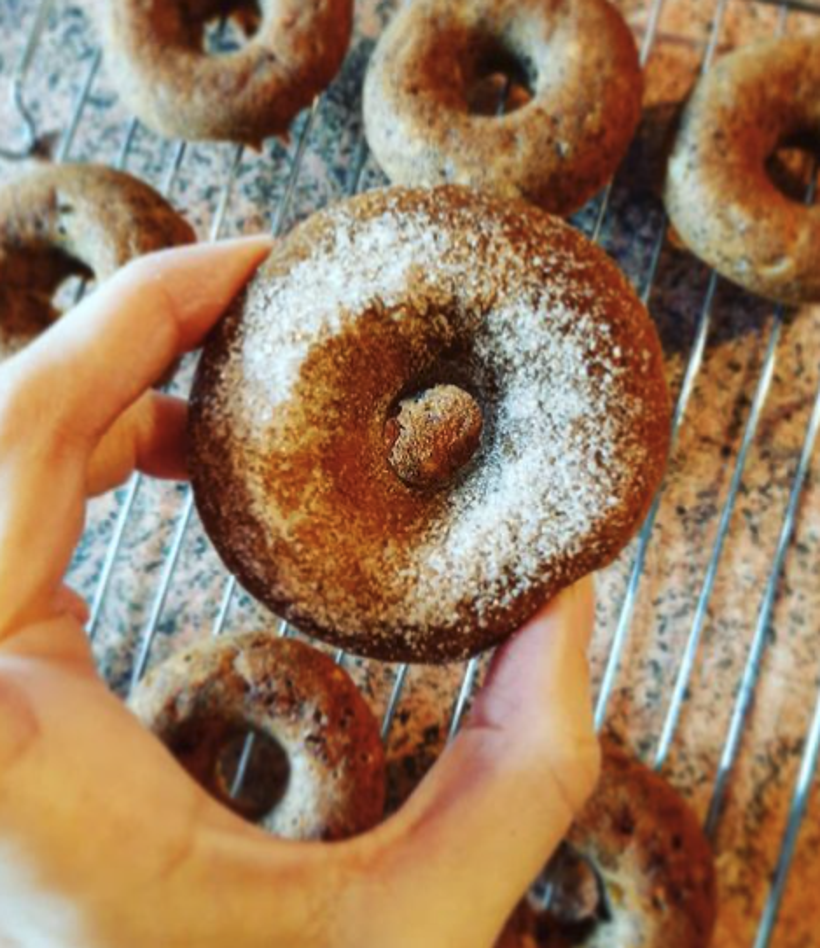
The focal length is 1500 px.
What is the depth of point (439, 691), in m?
0.310
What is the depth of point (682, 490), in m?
0.312
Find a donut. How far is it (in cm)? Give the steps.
Position in the image: (411, 417)
Endpoints: (233, 571), (618, 273)
Apparent size = √((618 − 233)² + (571 − 273)²) = 487 px
Actual size ≈ 8.0 cm
Depth = focal length × actual size ÷ apparent size = 1500 × 8.0 ÷ 487 = 24.6 cm
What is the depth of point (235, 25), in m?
0.326
